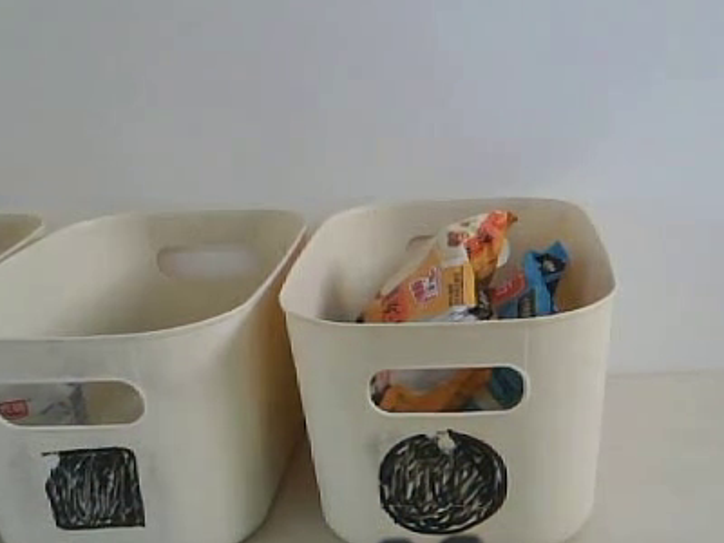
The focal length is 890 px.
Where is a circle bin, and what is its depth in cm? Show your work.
Position in the image: (513, 469)
Opposite edges: (299, 375), (605, 375)
Apparent size = 605 - 299 = 306 px
Actual size ~ 15.8 cm
Depth = focal length * actual size / apparent size = 890 * 15.8 / 306 = 46.0 cm
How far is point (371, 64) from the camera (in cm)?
60.2
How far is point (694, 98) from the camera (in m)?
0.595
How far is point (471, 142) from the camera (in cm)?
61.9
